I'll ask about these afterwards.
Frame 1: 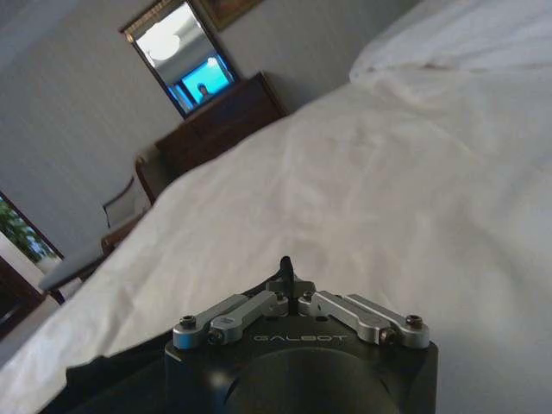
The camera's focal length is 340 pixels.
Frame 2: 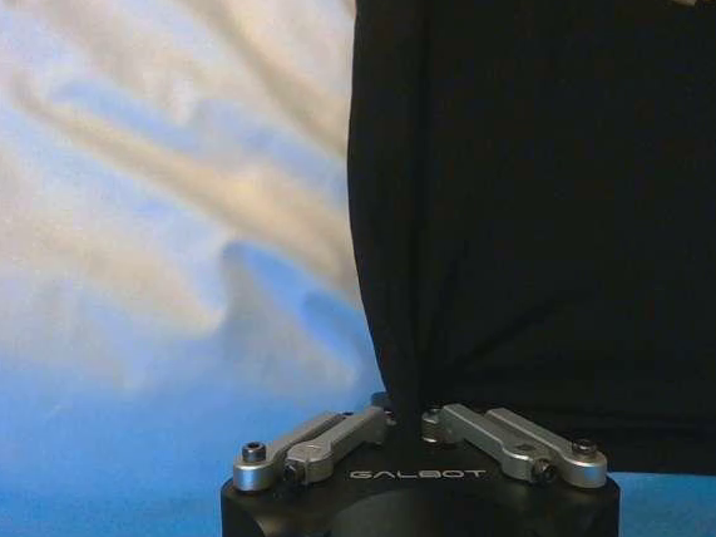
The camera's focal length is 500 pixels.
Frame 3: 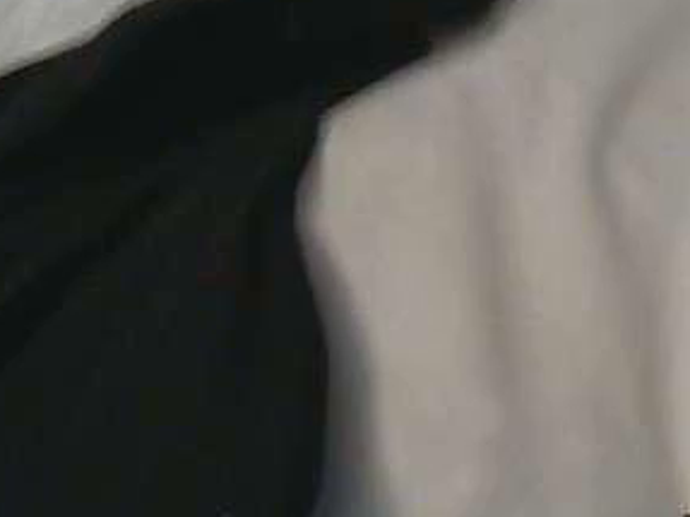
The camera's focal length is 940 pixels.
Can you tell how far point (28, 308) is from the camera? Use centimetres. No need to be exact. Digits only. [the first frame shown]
427

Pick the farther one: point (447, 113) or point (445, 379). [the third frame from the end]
point (447, 113)

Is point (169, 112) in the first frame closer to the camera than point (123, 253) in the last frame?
no

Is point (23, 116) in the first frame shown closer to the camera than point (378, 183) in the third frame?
no

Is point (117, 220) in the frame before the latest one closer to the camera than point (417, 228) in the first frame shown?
yes

